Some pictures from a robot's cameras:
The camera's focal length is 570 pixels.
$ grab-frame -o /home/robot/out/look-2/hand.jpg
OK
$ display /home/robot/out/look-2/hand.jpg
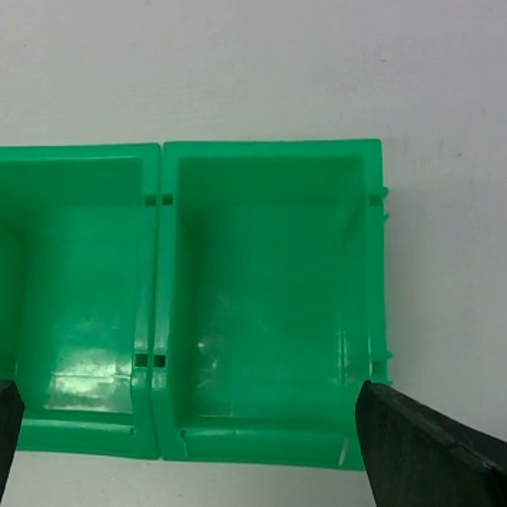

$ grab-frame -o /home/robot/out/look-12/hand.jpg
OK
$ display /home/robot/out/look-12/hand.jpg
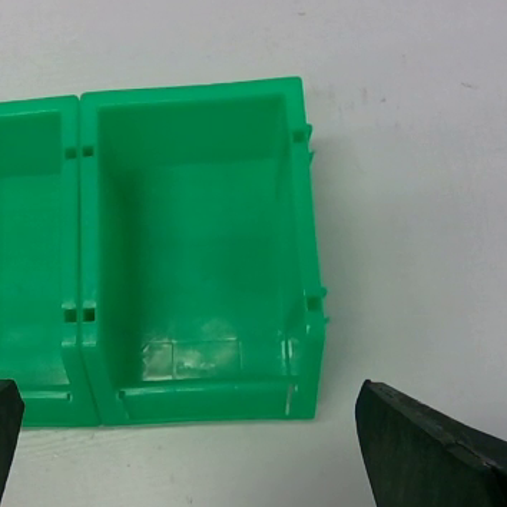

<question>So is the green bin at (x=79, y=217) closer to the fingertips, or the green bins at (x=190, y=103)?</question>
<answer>The green bin</answer>
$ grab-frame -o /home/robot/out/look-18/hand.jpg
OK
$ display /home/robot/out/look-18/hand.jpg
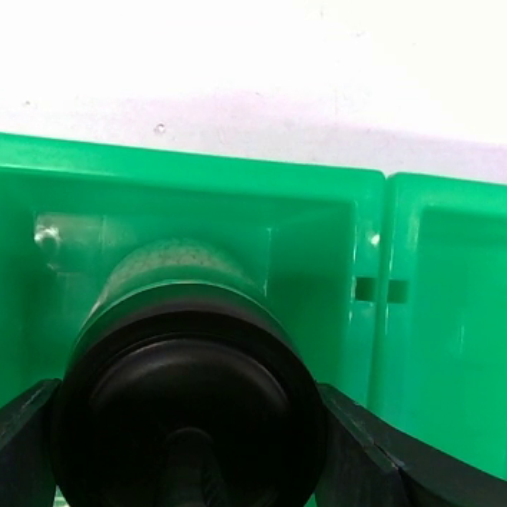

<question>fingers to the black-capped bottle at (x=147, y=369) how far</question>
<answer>1.5 in</answer>
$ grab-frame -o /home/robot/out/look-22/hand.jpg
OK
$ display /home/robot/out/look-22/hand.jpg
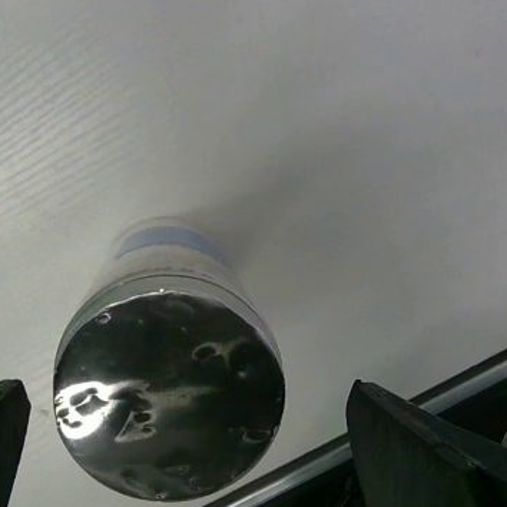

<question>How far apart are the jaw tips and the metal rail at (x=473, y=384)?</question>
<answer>8.5 in</answer>
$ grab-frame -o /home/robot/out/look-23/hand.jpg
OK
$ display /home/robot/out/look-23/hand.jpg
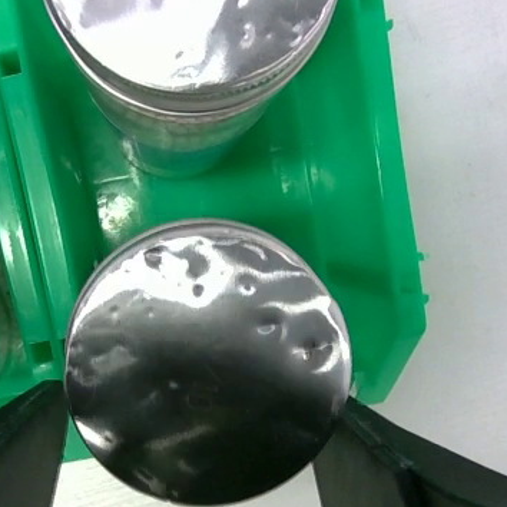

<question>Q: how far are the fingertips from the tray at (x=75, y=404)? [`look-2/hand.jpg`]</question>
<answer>9.6 in</answer>
